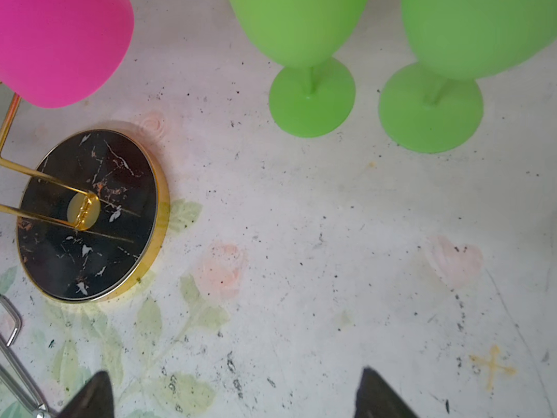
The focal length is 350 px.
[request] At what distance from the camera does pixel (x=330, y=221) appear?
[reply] 28.9 cm
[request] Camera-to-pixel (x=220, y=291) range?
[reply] 29.1 cm
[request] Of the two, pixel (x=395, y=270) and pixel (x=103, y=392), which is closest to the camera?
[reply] Pixel (x=103, y=392)
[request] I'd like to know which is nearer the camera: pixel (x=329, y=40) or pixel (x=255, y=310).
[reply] Pixel (x=329, y=40)
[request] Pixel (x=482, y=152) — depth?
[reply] 28.3 cm
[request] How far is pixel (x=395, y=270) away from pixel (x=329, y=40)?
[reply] 16.4 cm
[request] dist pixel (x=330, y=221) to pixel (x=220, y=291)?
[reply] 10.5 cm
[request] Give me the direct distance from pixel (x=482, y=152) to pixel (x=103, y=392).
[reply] 29.2 cm
